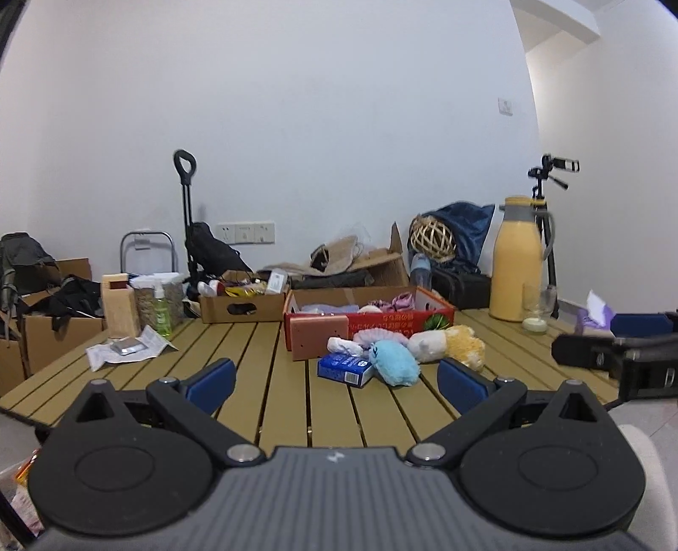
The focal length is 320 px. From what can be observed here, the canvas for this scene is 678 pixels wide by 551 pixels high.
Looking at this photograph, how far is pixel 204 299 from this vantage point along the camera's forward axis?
71.0 cm

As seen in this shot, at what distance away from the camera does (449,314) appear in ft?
1.887

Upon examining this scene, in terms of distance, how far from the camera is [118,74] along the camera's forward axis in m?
1.038

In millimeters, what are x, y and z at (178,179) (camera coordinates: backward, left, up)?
(-1200, 692, 451)

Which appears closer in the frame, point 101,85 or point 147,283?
point 147,283

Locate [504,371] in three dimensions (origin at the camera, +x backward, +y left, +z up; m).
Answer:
(-0.447, -0.268, -0.141)

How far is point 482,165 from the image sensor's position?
1322 millimetres

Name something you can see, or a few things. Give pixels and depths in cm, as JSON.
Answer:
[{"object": "small blue carton", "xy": [345, 369], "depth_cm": 43.5}, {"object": "red box", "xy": [439, 317], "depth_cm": 57.4}, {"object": "white plush", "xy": [428, 341], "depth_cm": 49.1}, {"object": "counter", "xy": [271, 407], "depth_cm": 37.8}, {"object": "blue plush", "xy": [394, 363], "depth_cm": 43.3}, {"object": "yellow plush", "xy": [466, 346], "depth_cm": 45.4}]

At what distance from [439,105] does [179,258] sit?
1.363 meters

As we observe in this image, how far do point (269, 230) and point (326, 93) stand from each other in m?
0.656

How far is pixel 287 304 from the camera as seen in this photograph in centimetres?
61.8

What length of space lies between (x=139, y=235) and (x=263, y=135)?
70.5 centimetres

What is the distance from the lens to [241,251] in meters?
1.288

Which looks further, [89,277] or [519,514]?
[89,277]

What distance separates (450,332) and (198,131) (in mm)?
1279

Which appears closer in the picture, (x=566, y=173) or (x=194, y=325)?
(x=194, y=325)

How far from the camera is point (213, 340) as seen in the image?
61.7cm

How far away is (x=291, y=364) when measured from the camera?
51.1 centimetres
